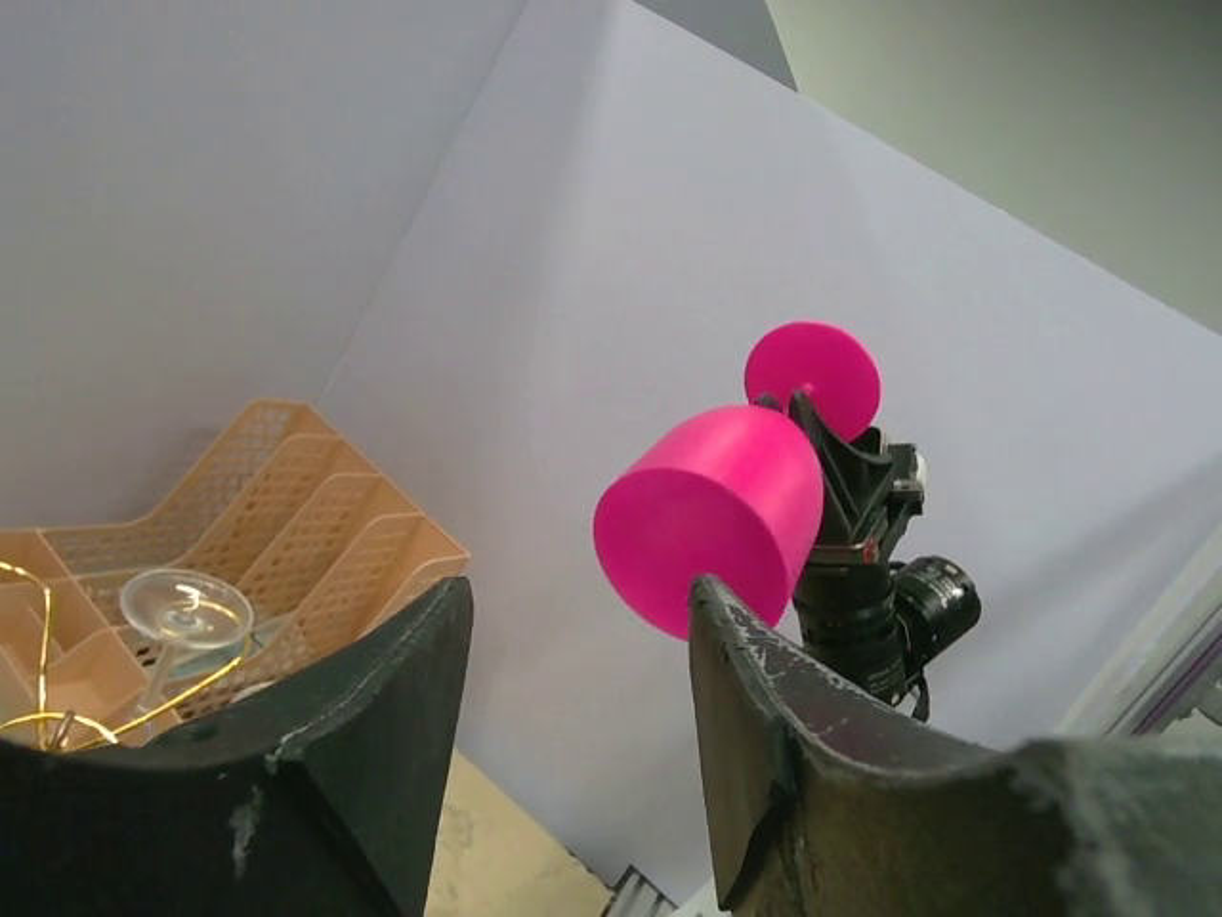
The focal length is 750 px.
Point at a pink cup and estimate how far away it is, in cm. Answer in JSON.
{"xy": [722, 501], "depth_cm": 26.1}
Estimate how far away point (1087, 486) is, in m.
0.815
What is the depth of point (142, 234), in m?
0.717
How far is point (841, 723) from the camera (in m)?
0.078
